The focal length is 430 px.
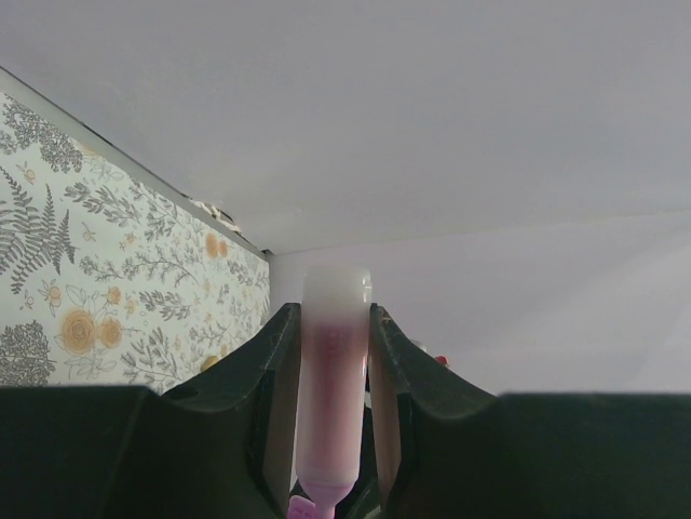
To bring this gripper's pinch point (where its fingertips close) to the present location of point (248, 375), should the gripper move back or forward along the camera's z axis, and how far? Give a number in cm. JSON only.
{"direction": "back", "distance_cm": 6.6}

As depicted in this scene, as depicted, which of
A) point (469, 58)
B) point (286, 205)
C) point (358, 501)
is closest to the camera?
point (358, 501)

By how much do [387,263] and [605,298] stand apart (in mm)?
420

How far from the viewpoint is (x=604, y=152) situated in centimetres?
56.7

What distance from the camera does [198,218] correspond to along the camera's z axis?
25.39 inches

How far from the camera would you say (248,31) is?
34.1 centimetres

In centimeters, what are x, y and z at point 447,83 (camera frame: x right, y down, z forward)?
(11.0, -17.8, 41.8)

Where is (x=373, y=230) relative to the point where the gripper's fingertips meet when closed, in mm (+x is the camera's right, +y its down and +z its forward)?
(73, -82, 694)

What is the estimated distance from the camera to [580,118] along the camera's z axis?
1.595 ft

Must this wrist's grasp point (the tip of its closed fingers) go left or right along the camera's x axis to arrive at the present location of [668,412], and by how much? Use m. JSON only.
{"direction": "right", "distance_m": 0.027}

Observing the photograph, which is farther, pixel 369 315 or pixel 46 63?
pixel 46 63

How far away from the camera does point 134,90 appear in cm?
40.3

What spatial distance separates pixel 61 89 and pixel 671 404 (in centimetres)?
48.5

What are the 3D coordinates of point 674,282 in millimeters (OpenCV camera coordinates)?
(623, 36, 773)

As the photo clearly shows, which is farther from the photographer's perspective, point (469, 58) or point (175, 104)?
point (175, 104)

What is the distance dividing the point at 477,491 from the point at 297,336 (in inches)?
3.43

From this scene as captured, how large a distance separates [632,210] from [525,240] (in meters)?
0.193

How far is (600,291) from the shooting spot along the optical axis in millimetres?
797

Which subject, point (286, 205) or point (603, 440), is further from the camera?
point (286, 205)

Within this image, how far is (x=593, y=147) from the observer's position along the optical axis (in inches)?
21.78

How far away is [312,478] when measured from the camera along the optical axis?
147 mm

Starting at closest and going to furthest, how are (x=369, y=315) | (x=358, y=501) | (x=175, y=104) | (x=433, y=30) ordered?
(x=369, y=315), (x=358, y=501), (x=433, y=30), (x=175, y=104)

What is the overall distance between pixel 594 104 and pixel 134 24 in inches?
18.17

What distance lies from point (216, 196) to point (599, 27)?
52.0cm

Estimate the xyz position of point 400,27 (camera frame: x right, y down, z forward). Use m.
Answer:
(0.052, -0.193, 0.344)

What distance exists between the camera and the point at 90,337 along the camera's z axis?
39.2cm

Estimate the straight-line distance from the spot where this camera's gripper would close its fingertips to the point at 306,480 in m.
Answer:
0.059
